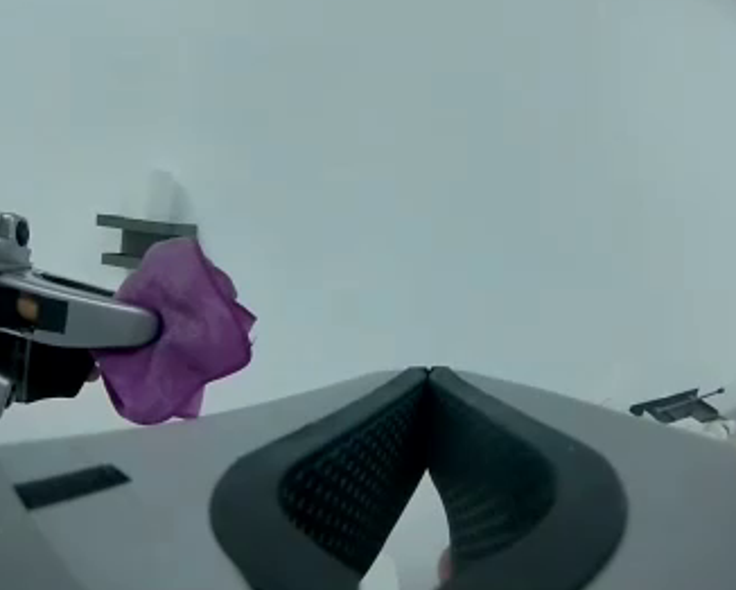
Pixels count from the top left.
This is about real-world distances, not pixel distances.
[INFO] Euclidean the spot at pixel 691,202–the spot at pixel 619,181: 10.5 in
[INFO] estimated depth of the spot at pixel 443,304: 25.3 in
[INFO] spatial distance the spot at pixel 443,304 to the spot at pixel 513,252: 6.9 in
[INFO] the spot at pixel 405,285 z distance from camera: 25.0 in
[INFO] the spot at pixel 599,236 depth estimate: 24.6 in
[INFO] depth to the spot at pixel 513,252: 24.7 in
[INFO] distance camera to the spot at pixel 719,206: 24.3 in
